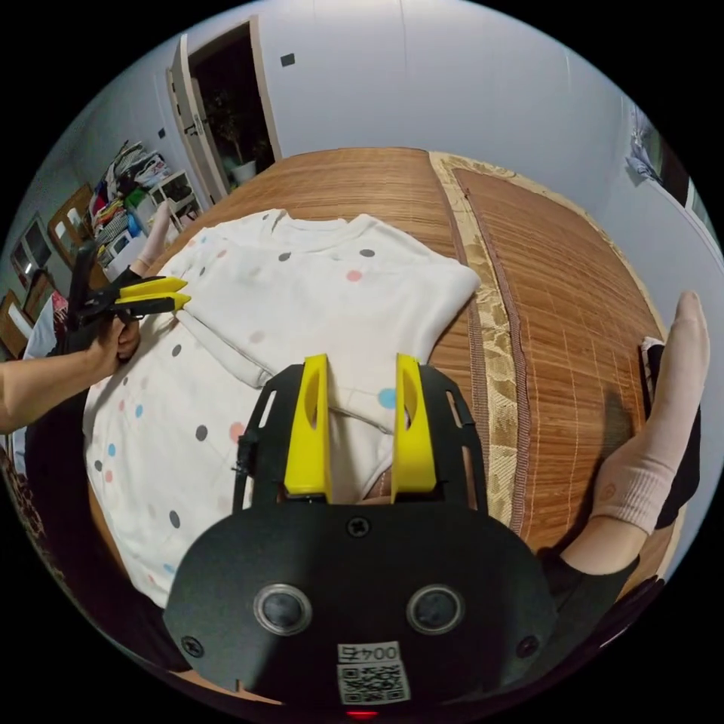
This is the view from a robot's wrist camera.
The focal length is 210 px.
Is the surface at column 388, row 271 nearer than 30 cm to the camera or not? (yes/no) Yes
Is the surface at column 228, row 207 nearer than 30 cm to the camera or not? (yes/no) No
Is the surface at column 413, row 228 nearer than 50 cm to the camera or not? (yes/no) Yes
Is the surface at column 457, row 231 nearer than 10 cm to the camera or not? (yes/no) No
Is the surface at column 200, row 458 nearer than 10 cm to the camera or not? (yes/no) No
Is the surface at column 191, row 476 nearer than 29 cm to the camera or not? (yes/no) Yes
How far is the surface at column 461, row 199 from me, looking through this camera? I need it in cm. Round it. 39 cm
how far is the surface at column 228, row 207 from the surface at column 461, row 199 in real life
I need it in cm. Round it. 70 cm
